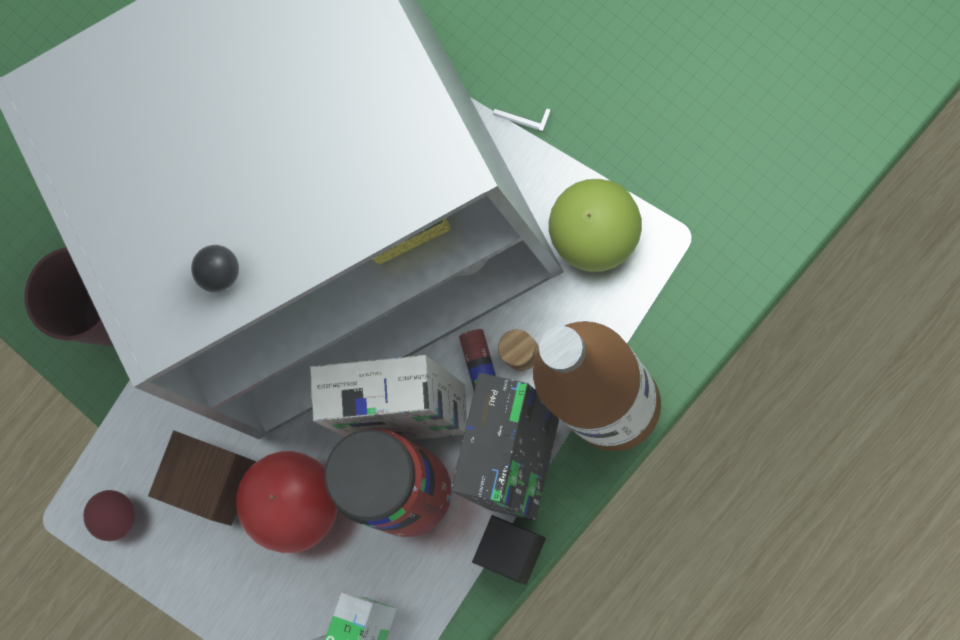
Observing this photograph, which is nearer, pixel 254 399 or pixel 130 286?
pixel 130 286

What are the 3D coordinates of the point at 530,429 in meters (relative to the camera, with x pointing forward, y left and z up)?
(1.721, -0.039, -0.084)

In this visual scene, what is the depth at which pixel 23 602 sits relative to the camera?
2.888 m

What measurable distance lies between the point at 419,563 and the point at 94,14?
56.9cm

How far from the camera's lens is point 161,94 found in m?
1.606

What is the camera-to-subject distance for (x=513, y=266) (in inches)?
73.03

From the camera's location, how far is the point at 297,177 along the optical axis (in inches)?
62.09

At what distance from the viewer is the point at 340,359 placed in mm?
1869

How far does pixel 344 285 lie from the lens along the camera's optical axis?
171.8 cm

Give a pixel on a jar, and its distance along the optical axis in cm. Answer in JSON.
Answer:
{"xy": [387, 483], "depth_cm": 170.3}

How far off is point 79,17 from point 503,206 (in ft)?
1.836

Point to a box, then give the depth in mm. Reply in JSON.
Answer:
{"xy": [505, 448], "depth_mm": 1668}

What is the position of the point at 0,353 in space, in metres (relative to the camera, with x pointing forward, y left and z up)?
(2.951, 0.632, -0.044)

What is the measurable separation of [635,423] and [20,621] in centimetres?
138.7

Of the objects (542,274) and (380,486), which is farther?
(542,274)

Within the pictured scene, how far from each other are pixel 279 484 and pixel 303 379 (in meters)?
0.115

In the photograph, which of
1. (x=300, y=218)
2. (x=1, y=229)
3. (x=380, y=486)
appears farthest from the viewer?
(x=1, y=229)

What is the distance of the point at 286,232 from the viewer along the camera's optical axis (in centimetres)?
157.2

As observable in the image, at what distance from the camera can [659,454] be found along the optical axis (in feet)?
9.088
